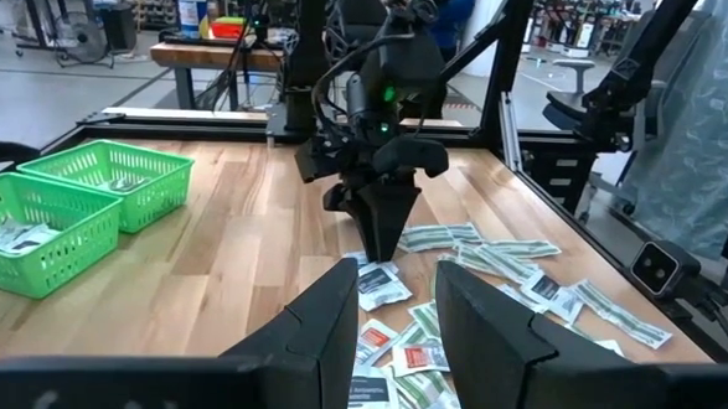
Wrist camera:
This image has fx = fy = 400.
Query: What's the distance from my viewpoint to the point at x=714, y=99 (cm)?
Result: Approx. 214.2 centimetres.
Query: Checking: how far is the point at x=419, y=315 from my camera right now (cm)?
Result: Approx. 36.9 centimetres.
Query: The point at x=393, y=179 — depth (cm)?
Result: Approx. 39.6 centimetres.
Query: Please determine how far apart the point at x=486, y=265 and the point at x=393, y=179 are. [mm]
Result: Approx. 148 millimetres.
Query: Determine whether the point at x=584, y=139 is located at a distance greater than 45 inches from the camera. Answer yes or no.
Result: No.
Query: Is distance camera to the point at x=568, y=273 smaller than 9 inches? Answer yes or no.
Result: No.
